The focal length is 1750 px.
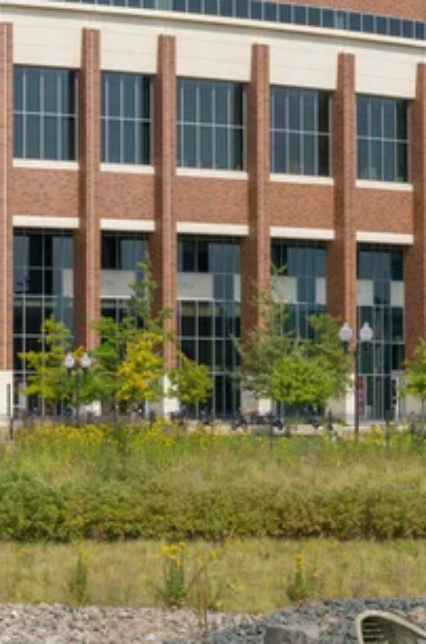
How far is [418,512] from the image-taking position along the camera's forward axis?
23.9 m

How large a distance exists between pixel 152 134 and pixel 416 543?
3794cm

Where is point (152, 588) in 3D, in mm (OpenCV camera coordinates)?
(-666, 2955, 19685)

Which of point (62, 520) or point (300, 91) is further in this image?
point (300, 91)

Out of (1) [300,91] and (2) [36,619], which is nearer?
(2) [36,619]

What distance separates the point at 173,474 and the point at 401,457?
20.6 ft

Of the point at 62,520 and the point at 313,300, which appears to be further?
the point at 313,300

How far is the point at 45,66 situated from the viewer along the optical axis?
58800 mm

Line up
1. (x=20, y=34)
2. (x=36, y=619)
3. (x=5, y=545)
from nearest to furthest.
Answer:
1. (x=36, y=619)
2. (x=5, y=545)
3. (x=20, y=34)

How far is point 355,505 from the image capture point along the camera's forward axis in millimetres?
23915

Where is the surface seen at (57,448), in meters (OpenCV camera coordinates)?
(-2.84, 2.32, 32.39)

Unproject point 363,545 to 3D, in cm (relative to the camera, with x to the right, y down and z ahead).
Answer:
(200, 296, 2325)

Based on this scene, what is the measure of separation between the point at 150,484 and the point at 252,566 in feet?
11.0

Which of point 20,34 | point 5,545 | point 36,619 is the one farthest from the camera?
point 20,34

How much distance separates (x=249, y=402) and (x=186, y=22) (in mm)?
13429

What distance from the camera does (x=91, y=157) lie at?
58179mm

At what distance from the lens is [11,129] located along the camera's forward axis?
58.0 meters

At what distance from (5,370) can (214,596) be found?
3854 cm

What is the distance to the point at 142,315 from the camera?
57.2 metres

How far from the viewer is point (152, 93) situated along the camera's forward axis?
60.0 meters

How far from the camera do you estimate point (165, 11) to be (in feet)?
198

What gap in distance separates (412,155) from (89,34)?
46.1ft

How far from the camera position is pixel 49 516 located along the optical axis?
23.1 metres
